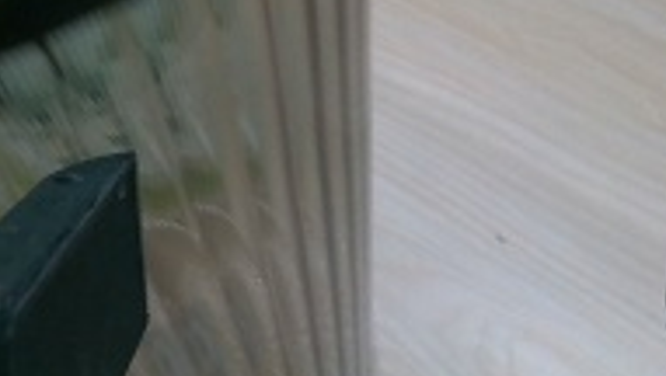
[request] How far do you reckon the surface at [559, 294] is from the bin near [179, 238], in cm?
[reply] ~23.7 cm
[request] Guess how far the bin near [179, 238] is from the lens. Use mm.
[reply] Roughly 152 mm.
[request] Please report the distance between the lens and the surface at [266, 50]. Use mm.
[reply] Looks like 134 mm.
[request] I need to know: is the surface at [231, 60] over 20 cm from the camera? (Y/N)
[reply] N.
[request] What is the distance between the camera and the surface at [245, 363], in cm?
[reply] The camera is 19.9 cm from the surface at [245, 363].
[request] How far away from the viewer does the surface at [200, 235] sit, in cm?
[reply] Its depth is about 15.5 cm.
